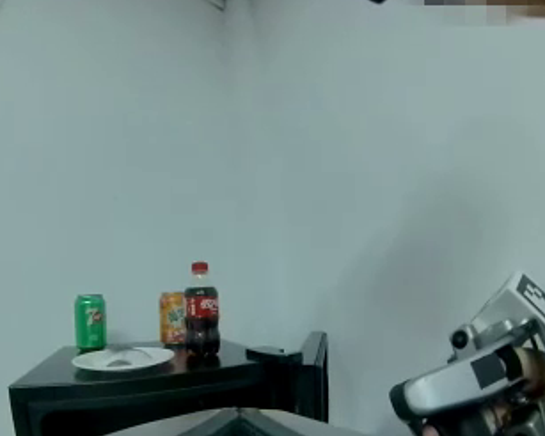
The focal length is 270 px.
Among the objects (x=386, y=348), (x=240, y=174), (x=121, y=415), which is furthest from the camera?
(x=240, y=174)

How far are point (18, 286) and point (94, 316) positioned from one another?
23.1 cm

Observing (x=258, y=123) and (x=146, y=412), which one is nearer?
(x=146, y=412)

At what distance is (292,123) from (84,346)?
2.942 feet

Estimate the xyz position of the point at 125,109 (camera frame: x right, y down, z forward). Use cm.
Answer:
(-44.0, -36.0, 76.1)

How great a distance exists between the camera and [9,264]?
0.43 m

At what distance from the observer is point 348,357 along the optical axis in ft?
2.13

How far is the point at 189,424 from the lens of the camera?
7.6 centimetres

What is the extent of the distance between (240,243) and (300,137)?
1.361 feet

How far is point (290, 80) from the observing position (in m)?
0.99

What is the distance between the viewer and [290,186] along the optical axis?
890mm

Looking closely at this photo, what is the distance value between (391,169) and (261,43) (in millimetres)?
832

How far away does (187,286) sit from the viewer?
2.459ft

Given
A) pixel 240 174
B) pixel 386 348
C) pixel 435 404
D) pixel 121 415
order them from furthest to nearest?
1. pixel 240 174
2. pixel 386 348
3. pixel 121 415
4. pixel 435 404

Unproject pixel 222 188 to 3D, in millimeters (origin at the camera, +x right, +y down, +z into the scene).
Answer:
(-174, -107, 958)

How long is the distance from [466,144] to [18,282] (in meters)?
1.10

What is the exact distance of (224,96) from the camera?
110.0 cm

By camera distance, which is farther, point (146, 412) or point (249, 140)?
point (249, 140)

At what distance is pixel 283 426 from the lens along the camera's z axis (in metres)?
0.08

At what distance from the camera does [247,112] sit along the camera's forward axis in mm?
1075

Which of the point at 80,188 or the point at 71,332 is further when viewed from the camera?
the point at 80,188

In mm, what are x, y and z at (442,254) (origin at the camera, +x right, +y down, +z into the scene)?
(401, 69, 589)

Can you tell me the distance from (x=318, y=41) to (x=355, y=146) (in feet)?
1.56
